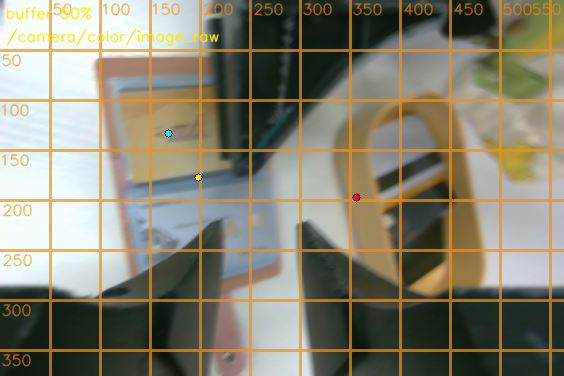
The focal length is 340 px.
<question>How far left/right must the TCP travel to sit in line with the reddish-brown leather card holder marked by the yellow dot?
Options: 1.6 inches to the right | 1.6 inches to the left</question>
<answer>1.6 inches to the left</answer>
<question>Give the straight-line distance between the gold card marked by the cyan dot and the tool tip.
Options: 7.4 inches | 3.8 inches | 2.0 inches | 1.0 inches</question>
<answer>3.8 inches</answer>
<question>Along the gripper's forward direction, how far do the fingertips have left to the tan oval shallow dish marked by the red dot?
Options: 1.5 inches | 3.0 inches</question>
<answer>3.0 inches</answer>
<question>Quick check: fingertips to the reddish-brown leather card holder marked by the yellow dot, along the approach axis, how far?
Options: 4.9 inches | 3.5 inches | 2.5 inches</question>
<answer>2.5 inches</answer>
